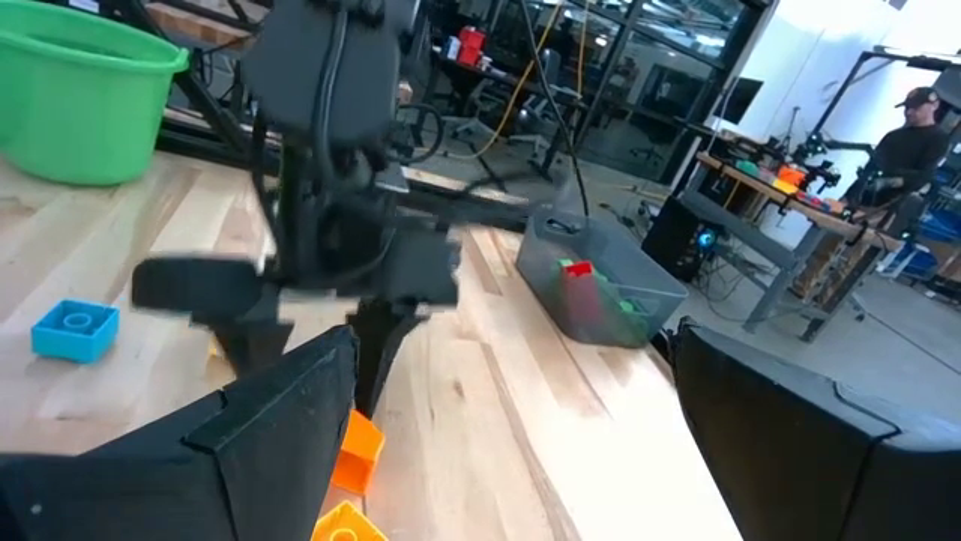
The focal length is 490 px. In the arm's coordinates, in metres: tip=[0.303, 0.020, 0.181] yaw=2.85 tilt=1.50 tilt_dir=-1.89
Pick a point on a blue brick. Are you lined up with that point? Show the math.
Blue brick: at (75, 332)
Spot straight below the gripper: below the image
Offset right in the image ≈ -0.217 m
Offset up in the image ≈ 0.158 m
Image right, in the arm's axes = (cos(yaw), sin(yaw)) = (cos(2.85), sin(2.85)) = (-0.958, 0.287)
Image up, in the arm's axes = (-sin(yaw), cos(yaw)) = (-0.287, -0.958)
Move = offset right × image right + offset up × image up = -0.217 × (-0.958, 0.287) + 0.158 × (-0.287, -0.958) = (0.163, -0.214) m
Target = tip + move = (0.303, 0.020) + (0.163, -0.214) = (0.466, -0.194) m
Distance to move = √(0.163² + (-0.214)²) = 0.269 m
Lined up (within 0.02 m)? 0.269 ≥ 0.02, so no
